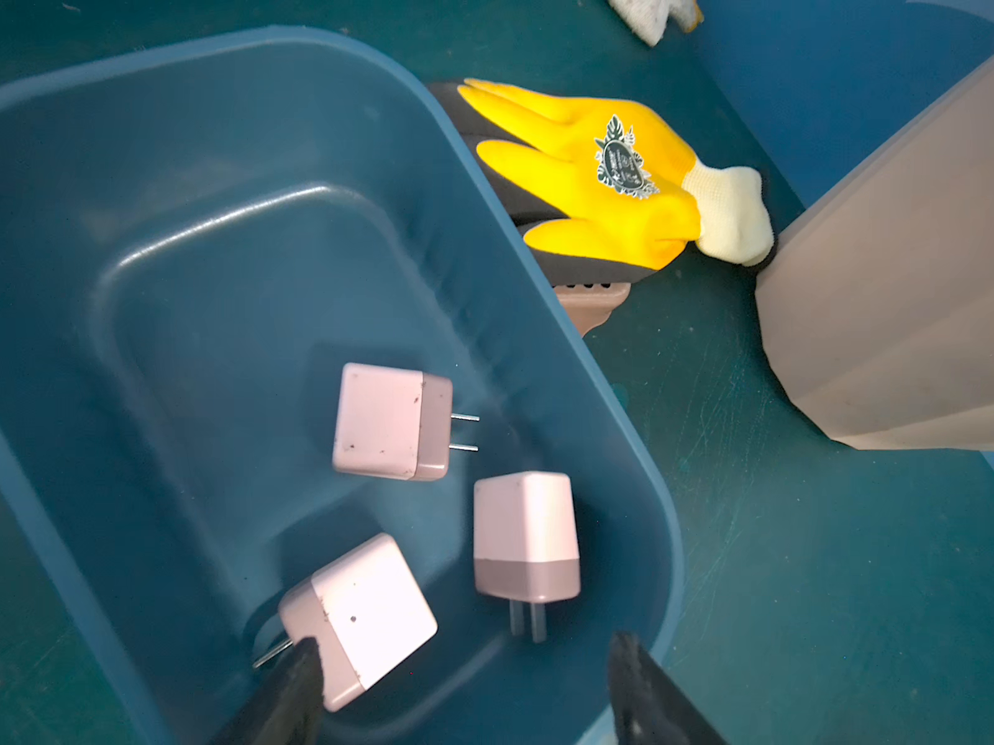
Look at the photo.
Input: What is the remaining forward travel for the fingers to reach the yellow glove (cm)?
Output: approx. 16.4 cm
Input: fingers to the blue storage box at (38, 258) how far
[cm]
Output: approx. 17.5 cm
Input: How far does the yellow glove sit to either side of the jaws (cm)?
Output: 5.8 cm to the right
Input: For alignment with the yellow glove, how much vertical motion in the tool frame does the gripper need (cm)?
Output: 8.9 cm up
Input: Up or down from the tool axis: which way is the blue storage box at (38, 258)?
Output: up
